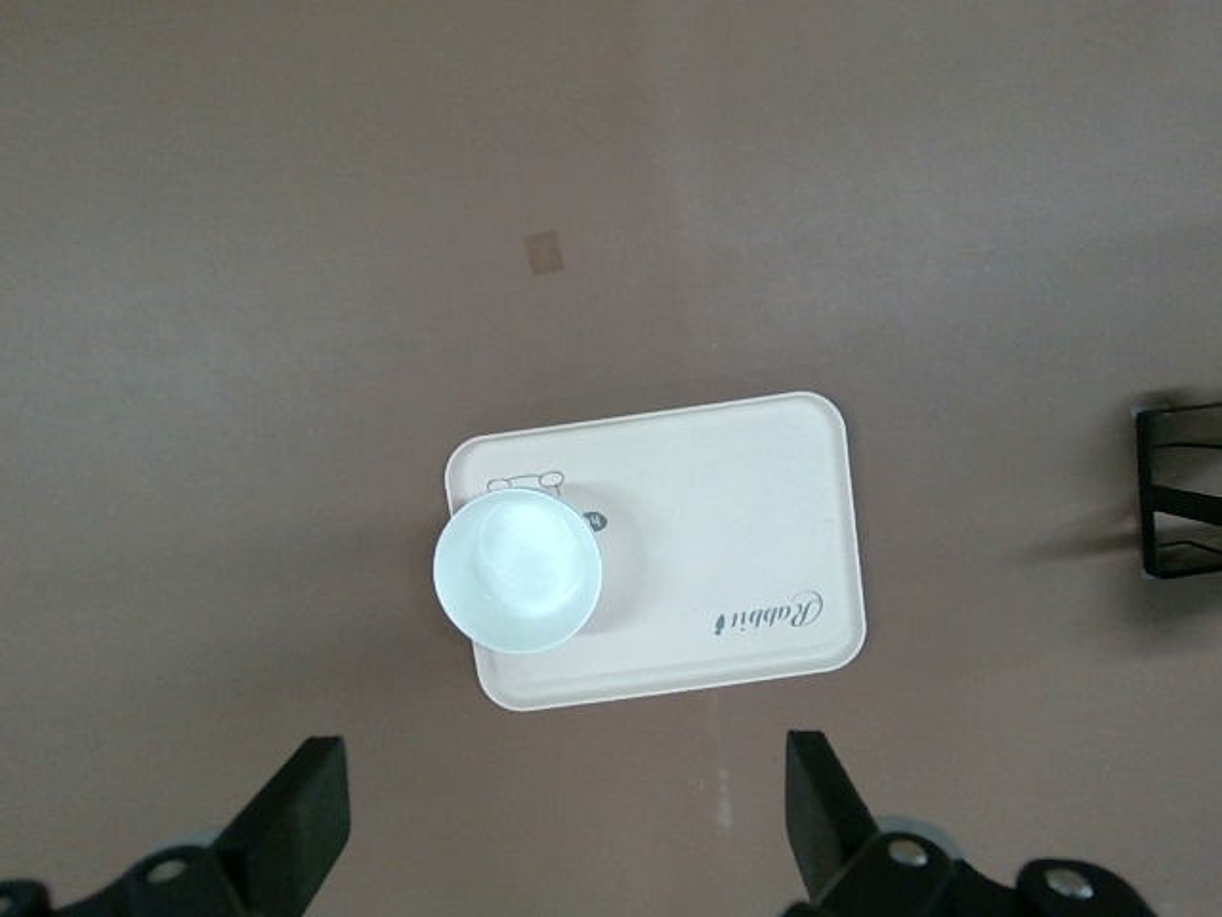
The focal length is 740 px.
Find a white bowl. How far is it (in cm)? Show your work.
Location: (518, 570)
Opposite edges: (434, 571), (602, 571)
Apparent size = 602 - 434 = 168 px
Real size: about 12.2 cm
Depth = focal length * real size / apparent size = 740 * 12.2 / 168 = 53.7 cm
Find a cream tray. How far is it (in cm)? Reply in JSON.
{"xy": [764, 554], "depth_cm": 57.6}
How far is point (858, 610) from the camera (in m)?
0.580
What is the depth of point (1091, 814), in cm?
59.9
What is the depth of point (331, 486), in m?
0.577
